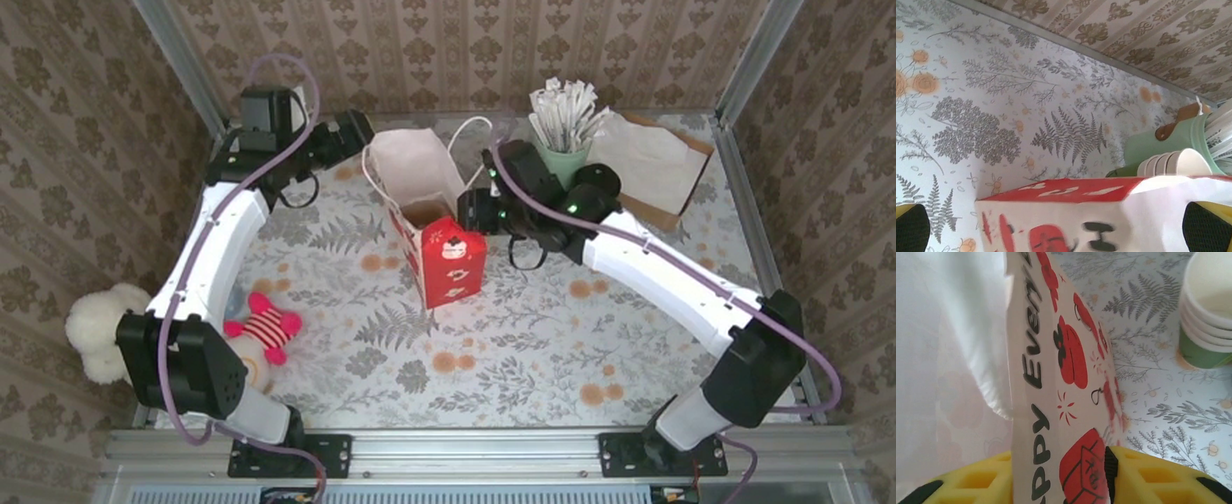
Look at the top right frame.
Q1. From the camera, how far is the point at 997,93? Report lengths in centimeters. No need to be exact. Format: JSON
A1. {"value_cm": 39}

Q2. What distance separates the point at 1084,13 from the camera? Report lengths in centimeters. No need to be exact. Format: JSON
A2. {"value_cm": 47}

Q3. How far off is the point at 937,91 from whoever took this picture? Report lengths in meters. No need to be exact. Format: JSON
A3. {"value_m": 0.34}

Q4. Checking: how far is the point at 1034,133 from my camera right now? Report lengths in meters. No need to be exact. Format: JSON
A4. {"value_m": 0.41}

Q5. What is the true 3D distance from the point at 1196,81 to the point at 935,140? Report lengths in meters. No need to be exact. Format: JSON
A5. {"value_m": 0.66}

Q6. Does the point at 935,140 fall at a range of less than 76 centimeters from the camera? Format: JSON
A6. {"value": true}

